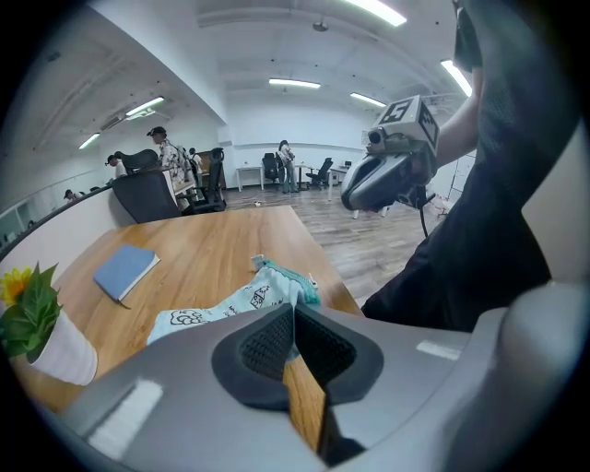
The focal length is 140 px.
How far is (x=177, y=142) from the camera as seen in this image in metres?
2.95

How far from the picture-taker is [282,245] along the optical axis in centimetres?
34.5

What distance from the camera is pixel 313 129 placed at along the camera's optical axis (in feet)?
12.30

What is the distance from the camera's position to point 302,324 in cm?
9.1

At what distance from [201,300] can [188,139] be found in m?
5.05

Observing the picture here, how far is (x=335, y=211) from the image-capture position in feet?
8.70

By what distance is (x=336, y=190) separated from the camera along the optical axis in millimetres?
4068

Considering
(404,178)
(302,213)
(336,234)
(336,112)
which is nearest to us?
(404,178)

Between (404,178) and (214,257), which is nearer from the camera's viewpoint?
(404,178)

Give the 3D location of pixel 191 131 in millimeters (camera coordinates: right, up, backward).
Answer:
(-3017, 3049, -2944)

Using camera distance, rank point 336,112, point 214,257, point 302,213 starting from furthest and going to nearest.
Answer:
point 336,112 > point 302,213 > point 214,257

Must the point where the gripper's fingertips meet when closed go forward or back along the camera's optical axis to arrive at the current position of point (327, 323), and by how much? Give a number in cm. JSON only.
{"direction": "back", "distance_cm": 3.7}

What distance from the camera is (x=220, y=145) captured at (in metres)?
3.42

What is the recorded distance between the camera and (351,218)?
2.40m

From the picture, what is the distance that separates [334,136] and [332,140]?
0.478 ft

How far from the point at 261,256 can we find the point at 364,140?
5828mm

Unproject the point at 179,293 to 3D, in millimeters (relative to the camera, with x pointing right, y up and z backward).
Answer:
(-210, -107, -200)

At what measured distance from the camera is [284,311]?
95mm

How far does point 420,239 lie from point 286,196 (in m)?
3.04

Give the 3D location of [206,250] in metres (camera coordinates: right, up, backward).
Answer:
(-0.222, -0.038, -0.316)

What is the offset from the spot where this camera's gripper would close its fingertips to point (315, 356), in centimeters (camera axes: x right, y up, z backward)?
(0.7, -3.1, 3.2)

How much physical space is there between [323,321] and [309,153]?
4915 mm

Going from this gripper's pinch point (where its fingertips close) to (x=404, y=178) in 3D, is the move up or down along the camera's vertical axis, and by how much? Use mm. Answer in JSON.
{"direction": "up", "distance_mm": 128}

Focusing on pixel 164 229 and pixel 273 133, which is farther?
pixel 273 133

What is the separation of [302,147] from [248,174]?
76.34 inches

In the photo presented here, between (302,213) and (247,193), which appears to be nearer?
(302,213)

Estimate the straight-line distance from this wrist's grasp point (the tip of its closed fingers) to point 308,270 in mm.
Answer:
163
